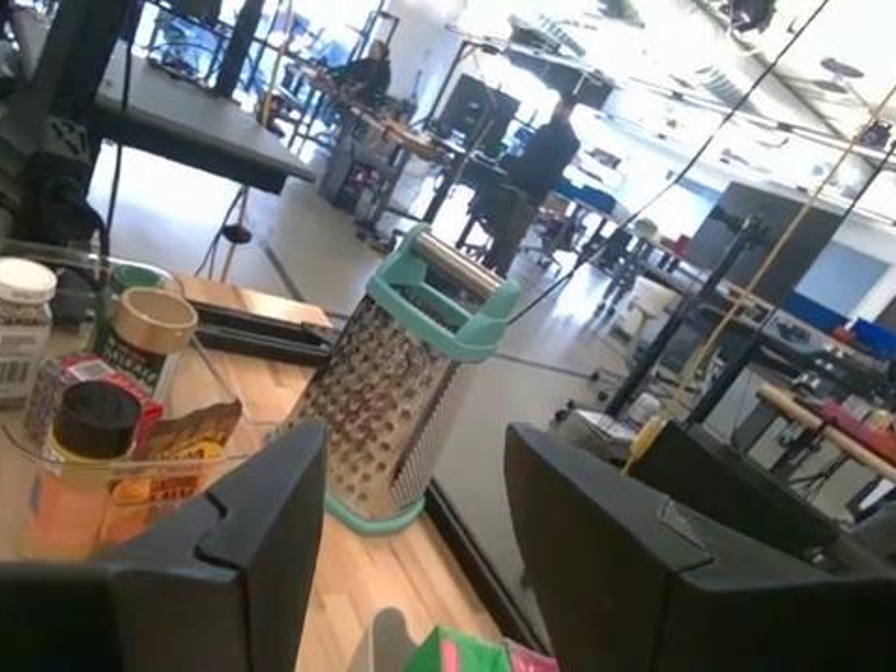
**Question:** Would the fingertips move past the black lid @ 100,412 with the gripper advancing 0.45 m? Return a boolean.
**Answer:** True

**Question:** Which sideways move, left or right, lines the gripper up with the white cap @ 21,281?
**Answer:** Left

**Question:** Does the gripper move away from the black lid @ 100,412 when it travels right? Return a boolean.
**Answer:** True

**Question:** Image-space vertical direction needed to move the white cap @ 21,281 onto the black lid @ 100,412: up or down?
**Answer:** Down

